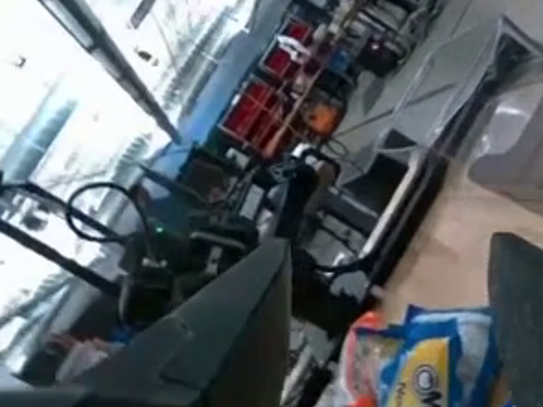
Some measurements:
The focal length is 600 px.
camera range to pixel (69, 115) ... 3789 millimetres
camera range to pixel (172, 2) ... 4045 millimetres
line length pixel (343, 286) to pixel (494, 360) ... 430 millimetres
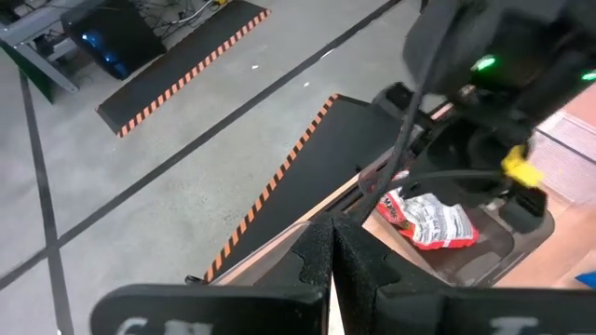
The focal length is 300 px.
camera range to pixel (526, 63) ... 189 millimetres
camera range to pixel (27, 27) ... 2089 millimetres
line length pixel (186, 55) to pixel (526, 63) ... 2487 millimetres
